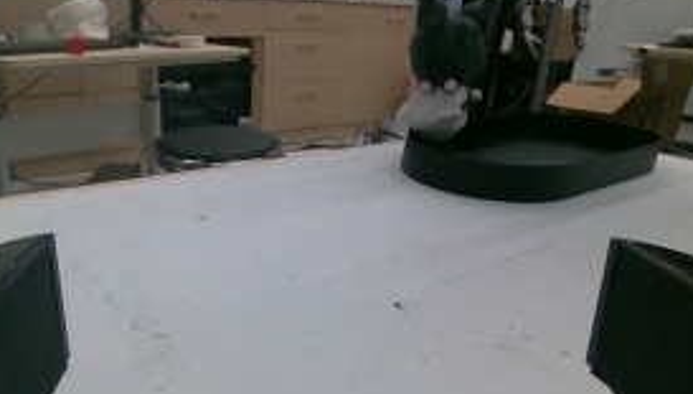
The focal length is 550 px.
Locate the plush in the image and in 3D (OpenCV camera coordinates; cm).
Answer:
(442,44), at (7.8, -12.6, 48.1)

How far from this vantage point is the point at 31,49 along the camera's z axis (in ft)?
4.375

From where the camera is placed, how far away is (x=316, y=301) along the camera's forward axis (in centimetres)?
27.1

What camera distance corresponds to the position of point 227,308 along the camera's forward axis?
25.5 cm

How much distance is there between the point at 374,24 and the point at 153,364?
3.137 metres

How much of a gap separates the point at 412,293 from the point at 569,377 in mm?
83

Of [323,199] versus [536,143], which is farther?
[536,143]

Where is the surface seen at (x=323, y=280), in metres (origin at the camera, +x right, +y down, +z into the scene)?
(-0.013, 0.045, 0.293)

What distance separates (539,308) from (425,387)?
3.83 inches

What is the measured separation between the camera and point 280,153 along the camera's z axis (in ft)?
4.428

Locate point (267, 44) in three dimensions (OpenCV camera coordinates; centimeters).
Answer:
(-40.1, -76.1, 278.2)

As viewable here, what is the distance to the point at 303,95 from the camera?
3028mm

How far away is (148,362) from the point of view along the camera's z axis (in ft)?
0.692

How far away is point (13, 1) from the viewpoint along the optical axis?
200.4 centimetres

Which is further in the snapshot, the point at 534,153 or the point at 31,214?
the point at 534,153

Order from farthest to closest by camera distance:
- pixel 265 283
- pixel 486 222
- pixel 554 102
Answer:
pixel 554 102, pixel 486 222, pixel 265 283

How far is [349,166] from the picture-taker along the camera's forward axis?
51.0cm

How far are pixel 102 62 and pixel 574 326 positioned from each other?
4.461 feet
